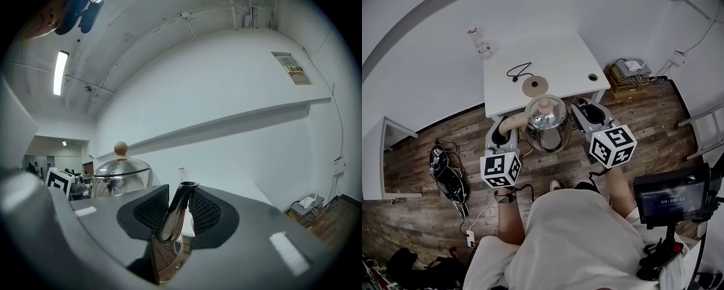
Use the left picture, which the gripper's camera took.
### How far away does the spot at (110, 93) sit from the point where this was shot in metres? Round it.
about 1.75 m

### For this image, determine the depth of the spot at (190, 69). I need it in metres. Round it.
about 0.83 m

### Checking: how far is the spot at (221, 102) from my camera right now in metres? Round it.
about 0.68 m

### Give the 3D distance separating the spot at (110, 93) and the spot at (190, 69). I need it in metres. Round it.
about 2.33 m

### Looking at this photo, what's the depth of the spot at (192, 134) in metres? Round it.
about 0.94 m

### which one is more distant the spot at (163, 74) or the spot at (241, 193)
the spot at (163, 74)

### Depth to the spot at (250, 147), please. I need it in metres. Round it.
about 0.68 m

